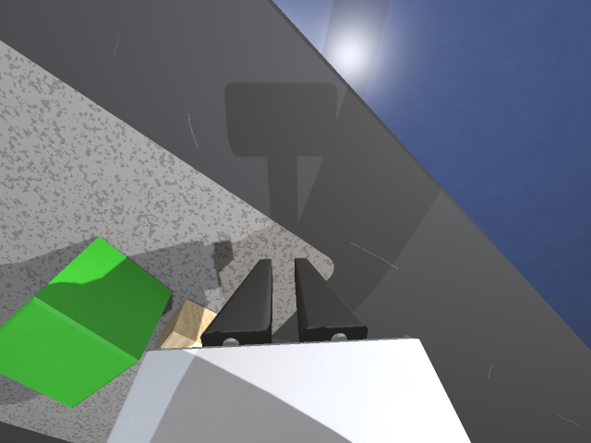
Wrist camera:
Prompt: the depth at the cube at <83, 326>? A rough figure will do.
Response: 0.14 meters.

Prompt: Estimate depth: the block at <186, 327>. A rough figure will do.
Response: 0.19 meters from the camera.

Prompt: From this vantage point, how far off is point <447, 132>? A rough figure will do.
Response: About 0.78 meters.

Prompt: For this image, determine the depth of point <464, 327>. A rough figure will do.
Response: Around 0.24 meters.

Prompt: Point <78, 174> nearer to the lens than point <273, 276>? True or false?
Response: true

